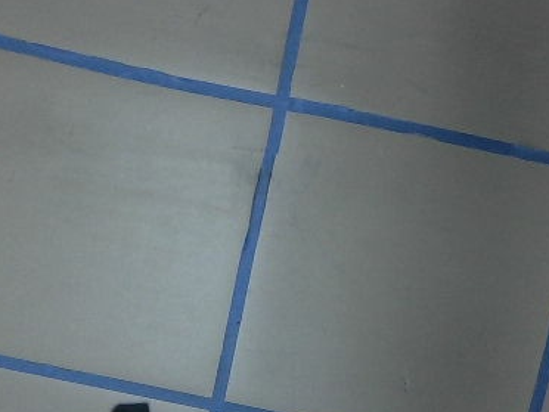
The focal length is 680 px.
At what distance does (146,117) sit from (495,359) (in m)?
0.32

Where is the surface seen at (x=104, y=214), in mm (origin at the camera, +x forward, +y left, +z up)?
(521, 128, -6)

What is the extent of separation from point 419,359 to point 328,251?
0.361 feet

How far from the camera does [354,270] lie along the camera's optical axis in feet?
1.71

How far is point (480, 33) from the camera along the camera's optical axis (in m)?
0.49

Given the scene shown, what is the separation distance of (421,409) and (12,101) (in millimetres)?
388

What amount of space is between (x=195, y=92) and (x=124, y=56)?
58 millimetres

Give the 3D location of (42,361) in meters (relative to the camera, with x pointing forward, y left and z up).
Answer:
(0.540, 0.178, -0.119)

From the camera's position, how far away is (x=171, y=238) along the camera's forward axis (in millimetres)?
522

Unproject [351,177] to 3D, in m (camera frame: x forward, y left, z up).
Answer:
(0.510, -0.058, 0.021)

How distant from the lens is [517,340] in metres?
0.52

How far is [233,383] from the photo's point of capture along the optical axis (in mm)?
537

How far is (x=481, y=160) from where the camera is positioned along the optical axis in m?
0.50

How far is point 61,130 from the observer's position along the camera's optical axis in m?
0.51

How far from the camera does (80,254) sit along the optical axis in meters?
0.53

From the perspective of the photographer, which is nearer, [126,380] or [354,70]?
[354,70]

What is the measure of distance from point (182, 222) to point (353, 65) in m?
0.17

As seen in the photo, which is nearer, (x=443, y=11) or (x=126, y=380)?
(x=443, y=11)

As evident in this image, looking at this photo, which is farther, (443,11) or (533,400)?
(533,400)

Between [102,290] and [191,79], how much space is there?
6.84 inches

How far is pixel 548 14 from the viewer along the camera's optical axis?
0.49 metres
